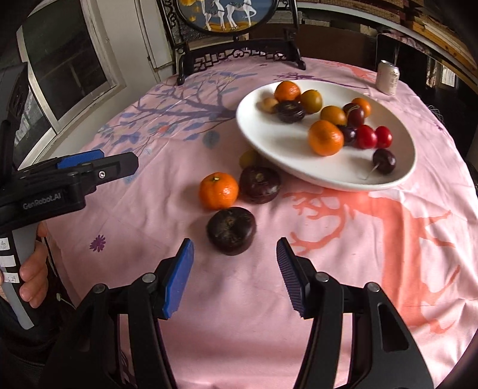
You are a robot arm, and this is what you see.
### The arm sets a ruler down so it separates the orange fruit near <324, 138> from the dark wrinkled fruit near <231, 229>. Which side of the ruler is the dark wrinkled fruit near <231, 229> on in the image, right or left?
Left

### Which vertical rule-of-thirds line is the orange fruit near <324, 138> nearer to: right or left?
Right

